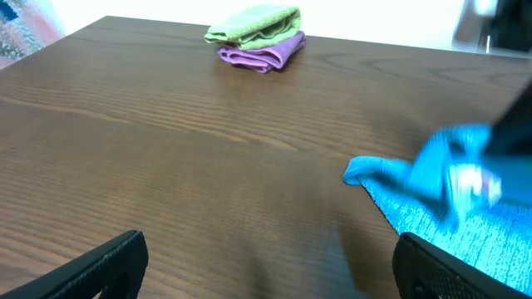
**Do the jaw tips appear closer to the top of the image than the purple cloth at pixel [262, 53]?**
no

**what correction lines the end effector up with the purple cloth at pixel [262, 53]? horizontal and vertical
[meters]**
left by 0.010 meters, up by 0.020 meters

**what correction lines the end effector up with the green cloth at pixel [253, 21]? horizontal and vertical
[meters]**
left by 0.023 meters, up by 0.068 meters

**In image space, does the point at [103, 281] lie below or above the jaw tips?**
below

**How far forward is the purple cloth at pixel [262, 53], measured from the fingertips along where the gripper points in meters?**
about 0.398 meters

